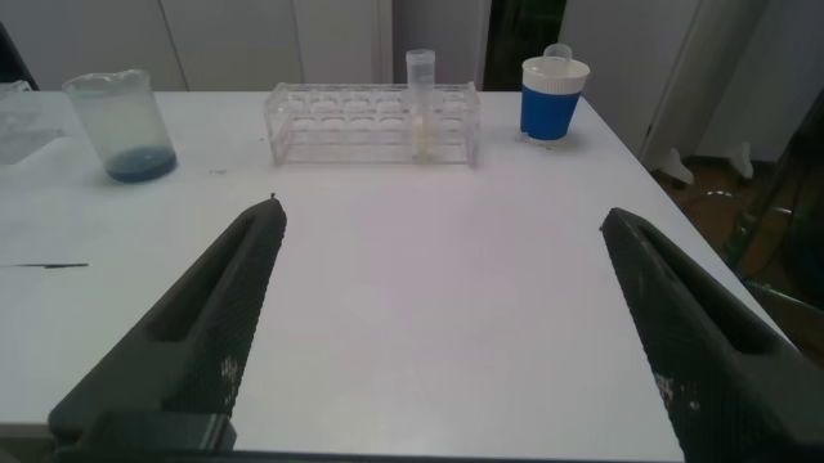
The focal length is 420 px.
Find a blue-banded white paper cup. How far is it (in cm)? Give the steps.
Pixel: (556, 76)
Opposite edges: (553, 138), (556, 58)
Size in the image = √((556 - 553)² + (138 - 58)²) = 80 px
Real size ≈ 9.4 cm
Depth = focal length × real size / size in the image = 420 × 9.4 / 80 = 49.4 cm
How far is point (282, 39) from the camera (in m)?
1.313
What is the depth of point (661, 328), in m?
0.091
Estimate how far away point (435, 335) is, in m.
0.305
